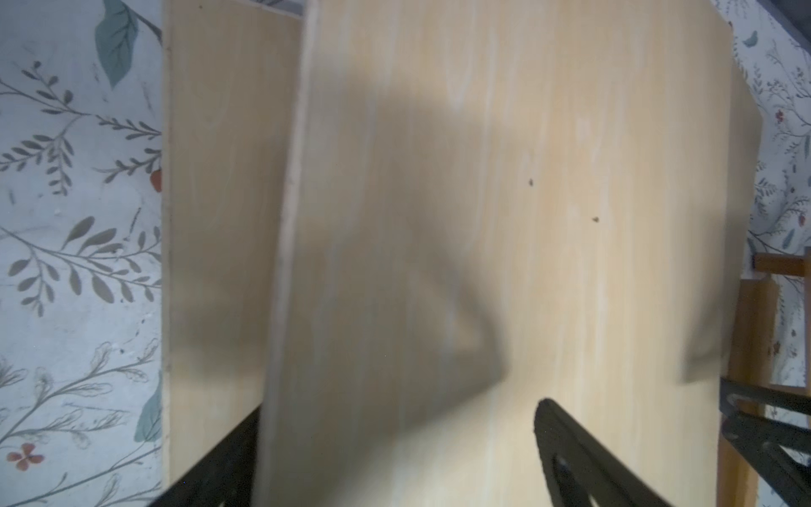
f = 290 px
Q: How much must you move, and which ways, to put your fingers on the wooden strip at pixel (232,44)? Use millimetres.
A: 75 mm left; 108 mm up; 87 mm forward
